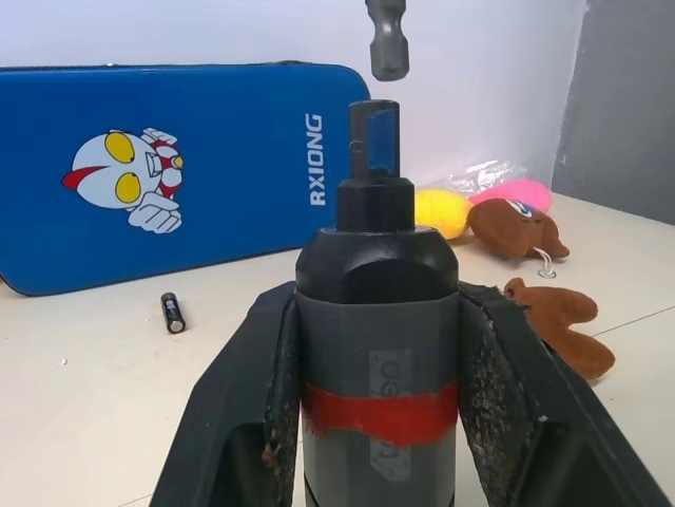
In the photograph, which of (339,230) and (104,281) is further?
(104,281)

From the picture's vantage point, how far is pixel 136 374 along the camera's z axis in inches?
10.98

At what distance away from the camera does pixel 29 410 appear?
24.9 cm

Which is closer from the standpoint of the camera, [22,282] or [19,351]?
[19,351]

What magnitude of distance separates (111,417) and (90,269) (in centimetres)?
19.0

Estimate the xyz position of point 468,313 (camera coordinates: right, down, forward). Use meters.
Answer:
(0.026, 0.012, 0.082)

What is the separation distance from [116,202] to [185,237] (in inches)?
2.73

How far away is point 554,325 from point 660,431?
0.251 feet

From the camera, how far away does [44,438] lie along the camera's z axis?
9.01 inches

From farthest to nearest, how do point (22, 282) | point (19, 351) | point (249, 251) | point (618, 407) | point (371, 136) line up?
point (249, 251) → point (22, 282) → point (19, 351) → point (618, 407) → point (371, 136)

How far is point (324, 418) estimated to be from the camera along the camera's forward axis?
8.5 cm

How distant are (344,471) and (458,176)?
2.157 feet

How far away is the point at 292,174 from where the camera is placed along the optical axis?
444mm

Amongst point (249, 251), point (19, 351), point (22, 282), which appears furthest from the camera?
point (249, 251)

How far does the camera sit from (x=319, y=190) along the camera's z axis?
0.46 metres

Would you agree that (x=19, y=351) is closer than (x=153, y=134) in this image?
Yes

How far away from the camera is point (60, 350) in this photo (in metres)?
0.30

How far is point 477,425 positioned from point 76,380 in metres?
0.28

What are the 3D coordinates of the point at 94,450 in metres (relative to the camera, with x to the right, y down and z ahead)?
(-0.131, 0.107, 0.222)

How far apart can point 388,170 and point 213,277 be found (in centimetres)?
35.7

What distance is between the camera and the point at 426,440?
0.269ft

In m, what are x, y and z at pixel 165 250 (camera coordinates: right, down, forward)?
(-0.170, -0.003, 0.411)

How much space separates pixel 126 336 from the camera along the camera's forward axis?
0.32 meters
